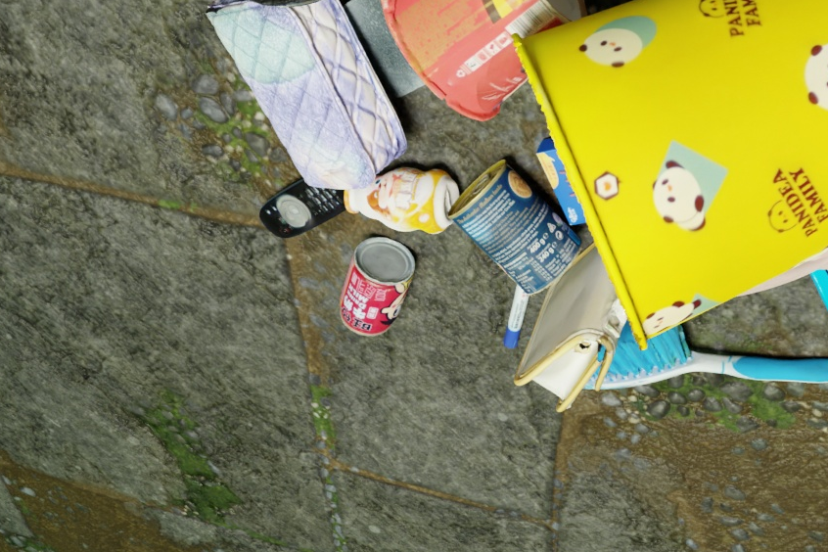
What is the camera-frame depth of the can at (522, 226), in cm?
84.4
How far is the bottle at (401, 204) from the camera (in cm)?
87.6
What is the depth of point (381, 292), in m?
0.928
